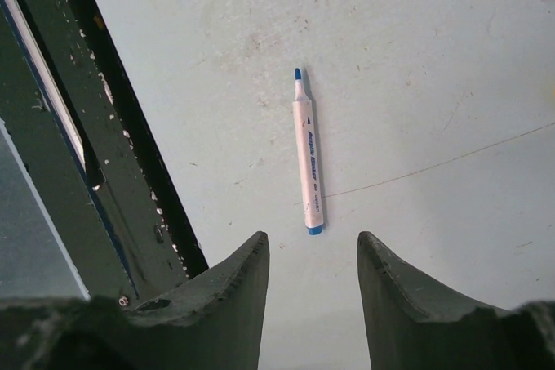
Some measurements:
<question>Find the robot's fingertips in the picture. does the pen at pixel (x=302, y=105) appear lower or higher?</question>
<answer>higher</answer>
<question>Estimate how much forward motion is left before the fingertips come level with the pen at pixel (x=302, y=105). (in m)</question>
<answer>0.109 m</answer>
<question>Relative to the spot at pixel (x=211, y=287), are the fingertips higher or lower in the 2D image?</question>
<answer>higher</answer>
